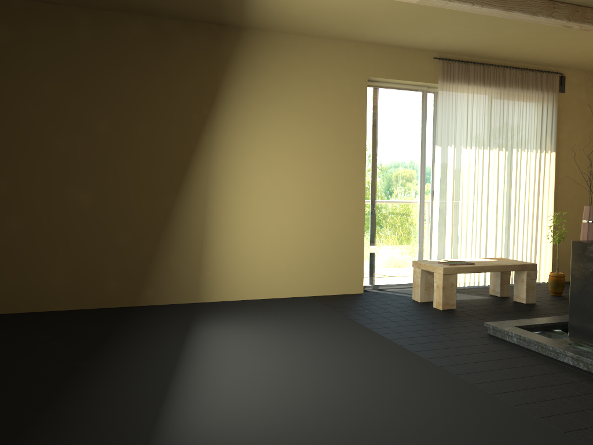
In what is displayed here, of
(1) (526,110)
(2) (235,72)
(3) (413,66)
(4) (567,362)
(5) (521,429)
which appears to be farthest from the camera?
(1) (526,110)

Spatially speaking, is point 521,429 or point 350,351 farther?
point 350,351

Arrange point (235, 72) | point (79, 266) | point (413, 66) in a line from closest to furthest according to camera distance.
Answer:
point (79, 266)
point (235, 72)
point (413, 66)

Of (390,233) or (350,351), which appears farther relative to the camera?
(390,233)

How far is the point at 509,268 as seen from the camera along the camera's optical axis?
5.01 metres

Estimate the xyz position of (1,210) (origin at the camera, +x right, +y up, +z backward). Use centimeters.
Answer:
(-250, 4, -435)

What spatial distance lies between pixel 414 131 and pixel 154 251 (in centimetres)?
317

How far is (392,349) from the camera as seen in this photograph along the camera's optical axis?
3.54 m

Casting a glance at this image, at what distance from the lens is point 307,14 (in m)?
4.59

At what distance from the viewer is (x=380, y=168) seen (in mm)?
5744

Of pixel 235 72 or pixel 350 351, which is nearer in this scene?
pixel 350 351

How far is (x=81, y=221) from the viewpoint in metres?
4.56

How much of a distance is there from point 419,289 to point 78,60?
3.82 meters

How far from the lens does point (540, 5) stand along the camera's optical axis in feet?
13.5

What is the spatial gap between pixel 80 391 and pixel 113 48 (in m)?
3.11

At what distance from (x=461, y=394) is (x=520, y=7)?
3.03 metres

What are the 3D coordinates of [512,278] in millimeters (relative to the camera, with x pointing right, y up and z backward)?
(2597, -765, -6166)

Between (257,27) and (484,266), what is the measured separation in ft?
10.4

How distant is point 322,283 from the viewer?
17.6 ft

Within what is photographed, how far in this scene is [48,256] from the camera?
14.7 feet

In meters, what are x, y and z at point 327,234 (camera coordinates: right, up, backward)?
(0.32, -0.21, -5.37)

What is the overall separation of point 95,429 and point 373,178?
4086mm

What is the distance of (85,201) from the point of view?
457 centimetres
